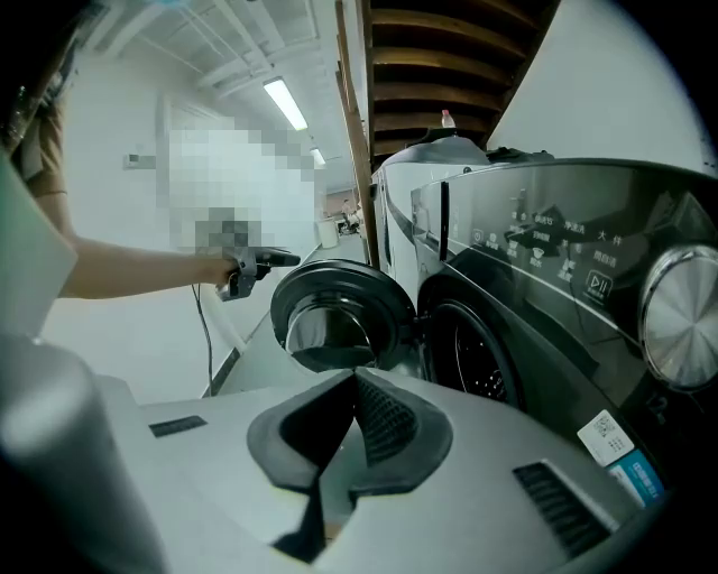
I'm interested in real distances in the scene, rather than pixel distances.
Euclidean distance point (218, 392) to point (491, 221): 151.2 cm.
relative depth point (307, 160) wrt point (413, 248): 266.5 cm.
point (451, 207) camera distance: 21.8 cm.
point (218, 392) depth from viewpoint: 83.7 cm.
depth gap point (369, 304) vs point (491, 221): 31.1 cm.
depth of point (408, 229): 72.7 cm.
